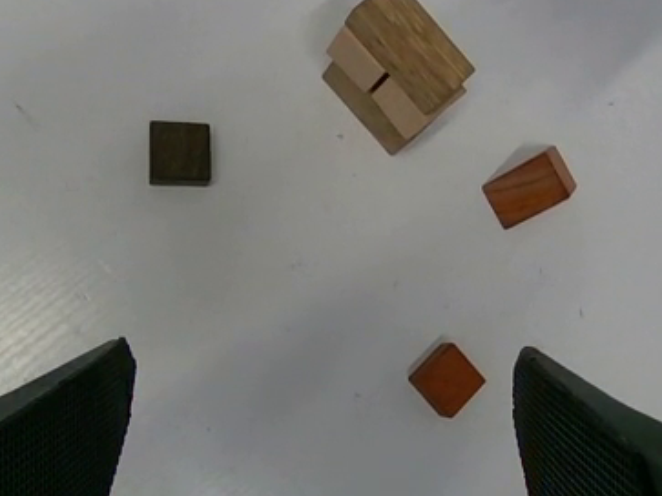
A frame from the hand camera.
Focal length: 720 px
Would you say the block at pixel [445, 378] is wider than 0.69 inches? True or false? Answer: True.
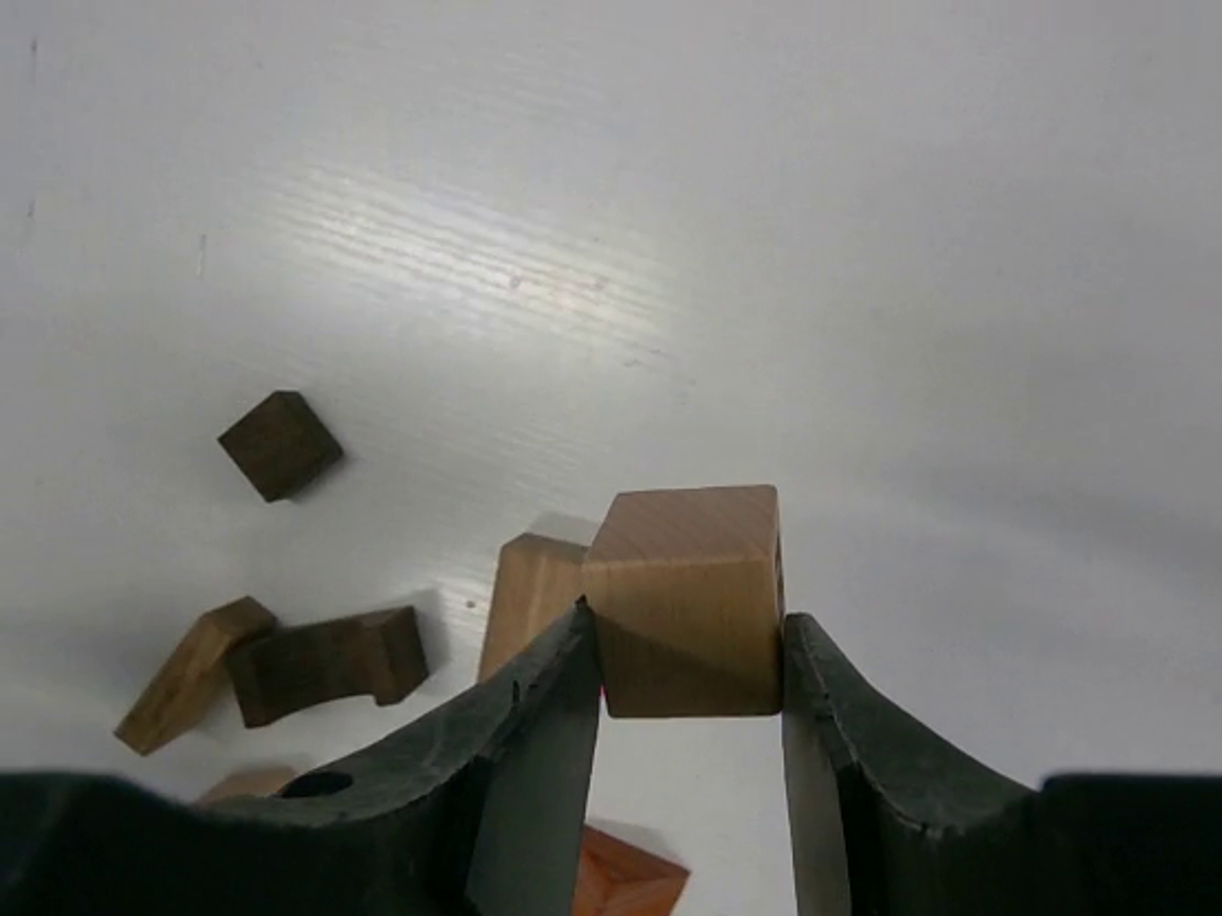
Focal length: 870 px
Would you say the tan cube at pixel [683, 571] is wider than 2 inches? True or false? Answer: False.
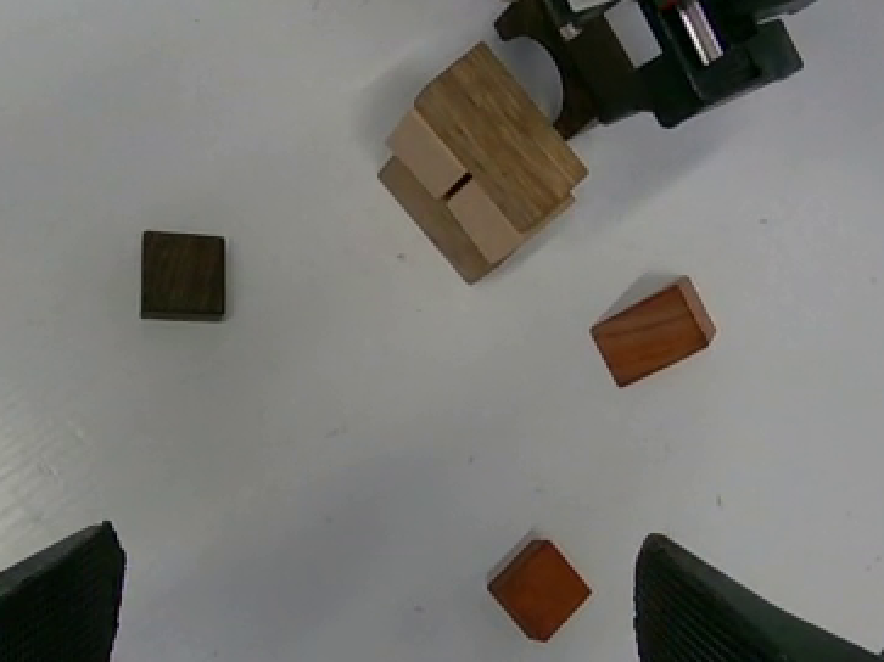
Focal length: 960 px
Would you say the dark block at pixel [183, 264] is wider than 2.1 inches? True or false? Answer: False.
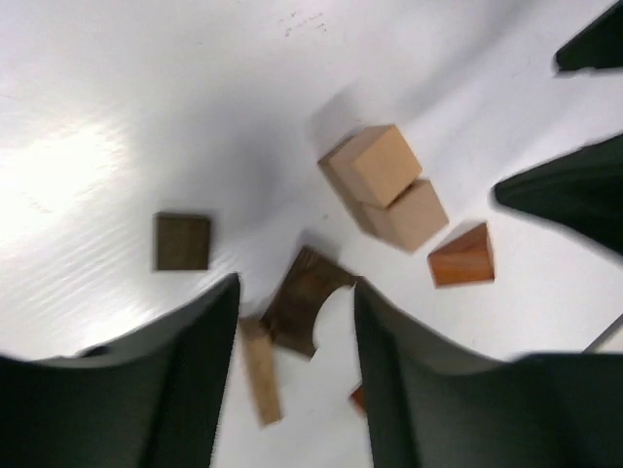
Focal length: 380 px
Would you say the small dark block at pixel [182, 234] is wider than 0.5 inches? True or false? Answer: True.
